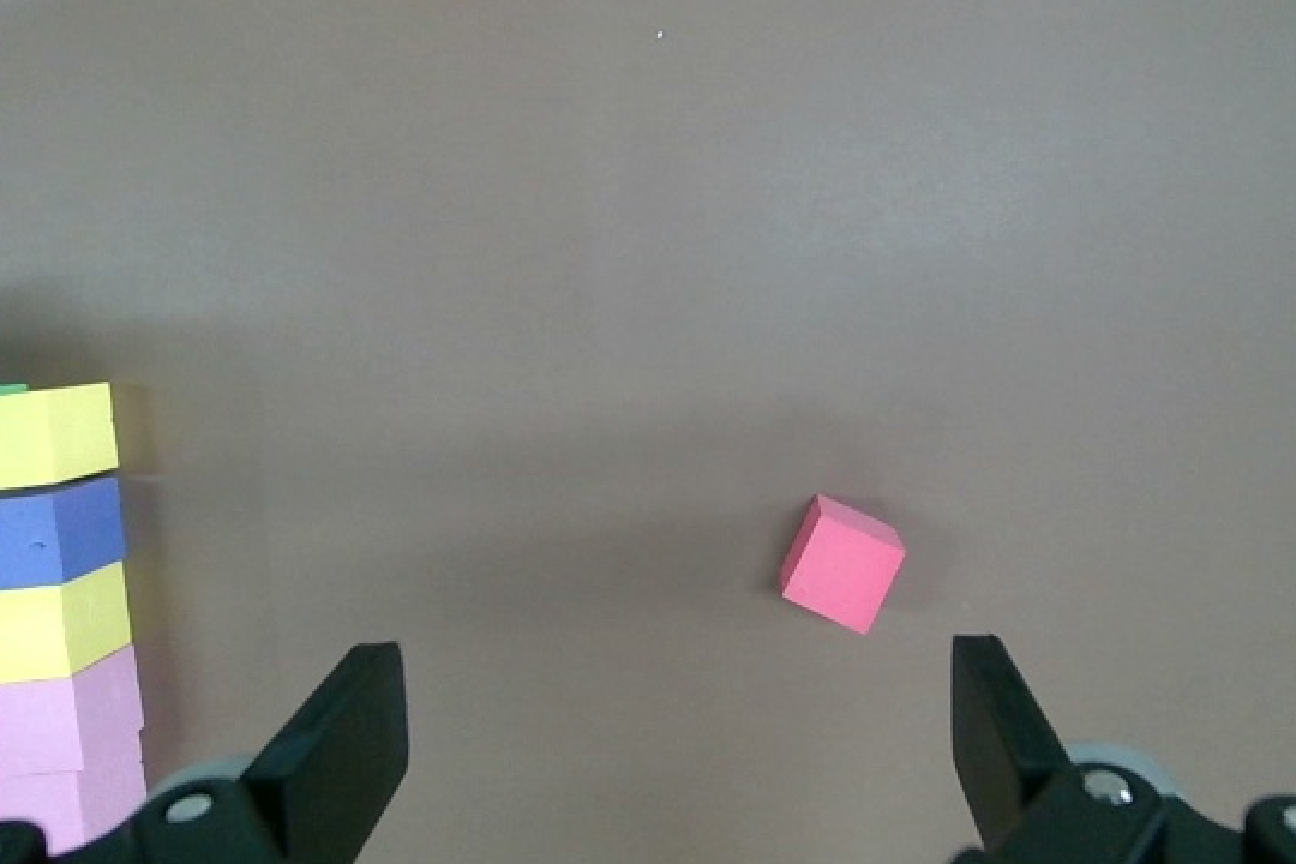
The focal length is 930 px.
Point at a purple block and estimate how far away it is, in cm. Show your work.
Location: (54, 536)
Edges: (39, 493), (56, 585)
Span in pixels = √((56 - 39)² + (585 - 493)²) = 94 px
True span ≈ 6.2 cm
Distance from the camera = focal length × true span / span in pixels = 930 × 6.2 / 94 = 61.3 cm
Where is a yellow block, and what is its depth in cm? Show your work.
Location: (39, 632)
Edges: (44, 586), (64, 675)
Span in pixels = √((64 - 44)² + (675 - 586)²) = 91 px
True span ≈ 6.1 cm
Distance from the camera = focal length × true span / span in pixels = 930 × 6.1 / 91 = 62.3 cm
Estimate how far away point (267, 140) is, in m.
0.654
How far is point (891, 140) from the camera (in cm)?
63.4
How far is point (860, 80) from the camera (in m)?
0.633
